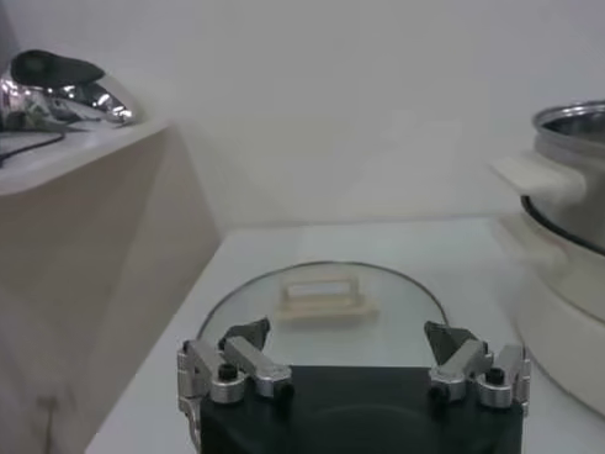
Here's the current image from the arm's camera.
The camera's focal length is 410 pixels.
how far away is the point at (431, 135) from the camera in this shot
63.8cm
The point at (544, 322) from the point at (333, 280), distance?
20.5cm
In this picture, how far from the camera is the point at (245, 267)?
61.1cm
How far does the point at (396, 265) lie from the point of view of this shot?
56.3cm
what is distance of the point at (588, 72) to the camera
56.6cm
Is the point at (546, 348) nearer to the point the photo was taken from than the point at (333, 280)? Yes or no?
yes
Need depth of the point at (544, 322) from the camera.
34.7cm
